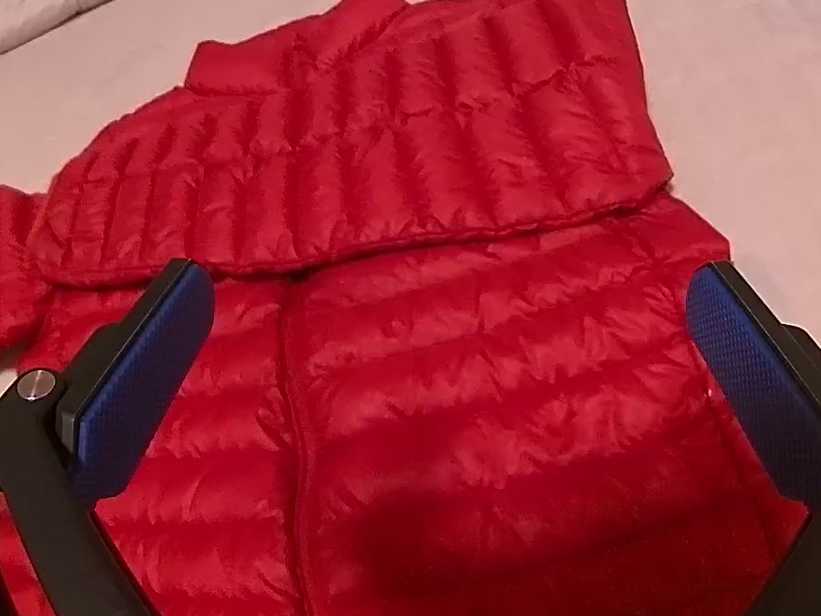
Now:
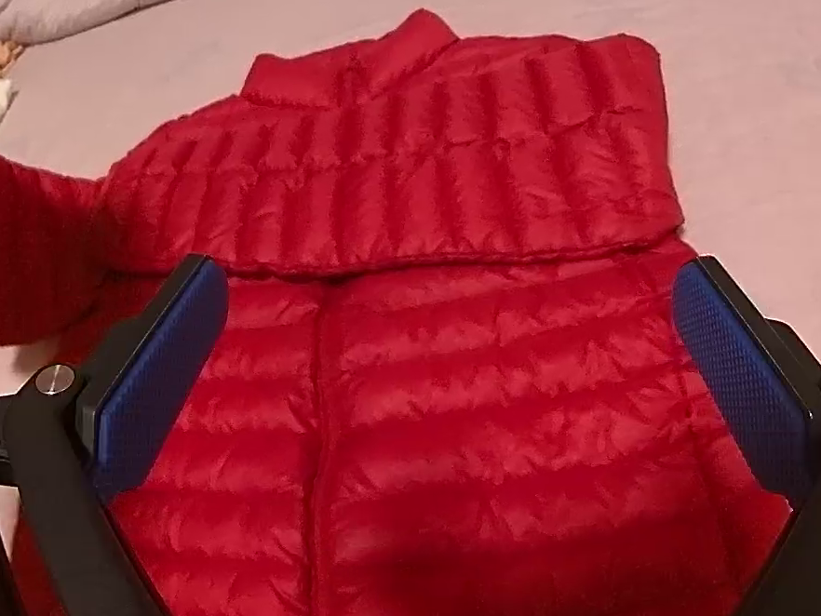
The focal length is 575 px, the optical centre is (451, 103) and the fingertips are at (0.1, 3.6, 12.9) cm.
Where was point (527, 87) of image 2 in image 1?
[486, 46]
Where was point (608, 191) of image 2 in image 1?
[586, 150]
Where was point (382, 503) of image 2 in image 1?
[371, 521]
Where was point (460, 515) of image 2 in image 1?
[461, 527]
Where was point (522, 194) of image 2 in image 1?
[492, 161]
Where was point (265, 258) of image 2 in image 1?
[218, 258]
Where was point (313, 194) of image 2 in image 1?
[264, 184]
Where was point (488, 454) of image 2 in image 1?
[485, 455]
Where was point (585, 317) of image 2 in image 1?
[577, 292]
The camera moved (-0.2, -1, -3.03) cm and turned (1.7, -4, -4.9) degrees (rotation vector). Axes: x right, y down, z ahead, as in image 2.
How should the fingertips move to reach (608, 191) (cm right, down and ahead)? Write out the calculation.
Match in image 1: (586, 150)
Lens distortion: too large to triangulate
Depth by eye: about 30.0 cm
Right of the camera: about 8.5 cm
Down from the camera: about 4.7 cm
Offset = (right, down, depth) - fingertips = (8.5, 4.7, 30.0) - (0.1, 3.6, 12.9) = (8.4, 1.1, 17.1) cm
Between the fingers? no
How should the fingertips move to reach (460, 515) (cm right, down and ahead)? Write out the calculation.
Match in image 1: (461, 527)
Lens distortion: significant, but it mostly cancels in the depth
Without the rotation = (461, 527) rotated by (-1.7, 4, 4.9) degrees = (464, 556)
Parallax in y = 556 - 515 = 41 px
Pixels from centre = 556 - 103 = 453 px
Depth = (focal length * move down - pixels from centre * move ahead) / parallax = (575 * (-1) - 453 * (-3.03)) / 41 = (-575 - (-1372.59)) / 41 = 797.59 / 41 = 19.5 cm
Right of the camera: about 0.4 cm
Down from the camera: about 17.2 cm
Offset = (right, down, depth) - fingertips = (0.4, 17.2, 19.5) - (0.1, 3.6, 12.9) = (0.3, 13.6, 6.6) cm
Between the fingers? no
